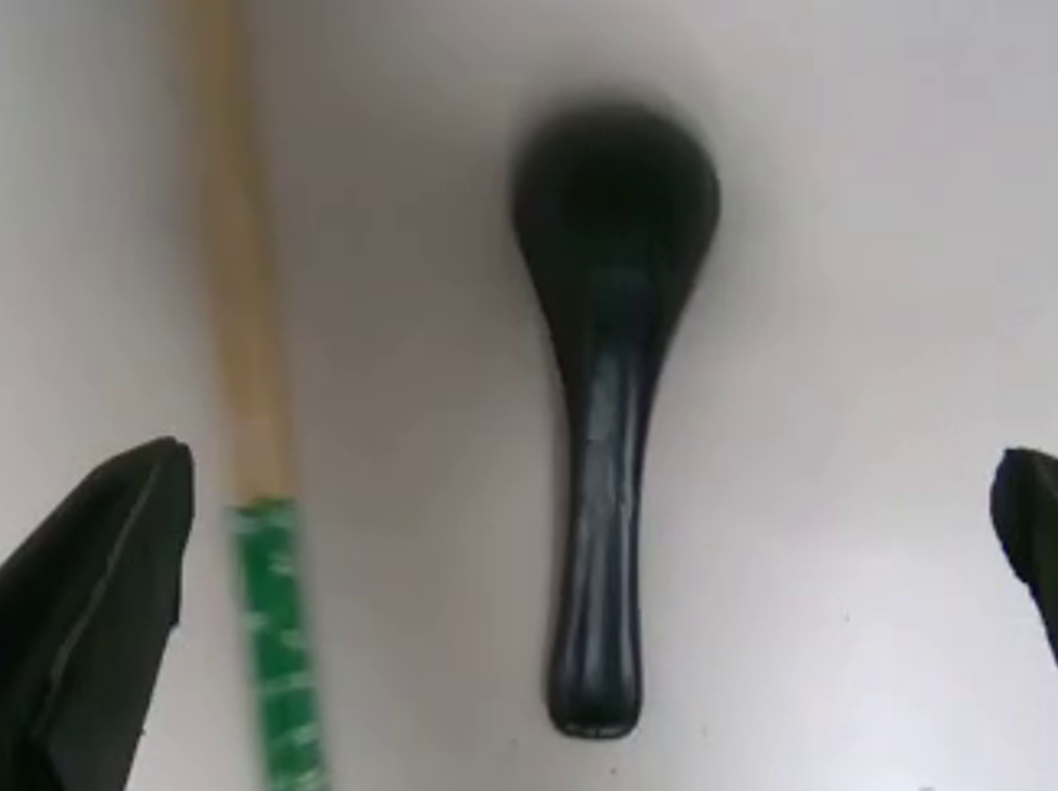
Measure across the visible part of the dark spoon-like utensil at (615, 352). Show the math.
True size ≈ 15.0 cm
Endpoints: (615, 105), (615, 737)
Apparent size = 737 - 105 = 632 px
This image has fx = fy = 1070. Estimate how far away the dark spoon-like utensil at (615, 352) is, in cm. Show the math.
Distance from the camera = focal length * true size / apparent size = 1070 * 15.0 / 632 = 25.4 cm
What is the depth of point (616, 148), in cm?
24.5
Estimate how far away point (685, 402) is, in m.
0.263
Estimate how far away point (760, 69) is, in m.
0.250
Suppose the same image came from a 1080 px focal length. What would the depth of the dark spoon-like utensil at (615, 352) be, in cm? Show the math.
Distance from the camera = focal length * true size / apparent size = 1080 * 15.0 / 632 = 25.6 cm
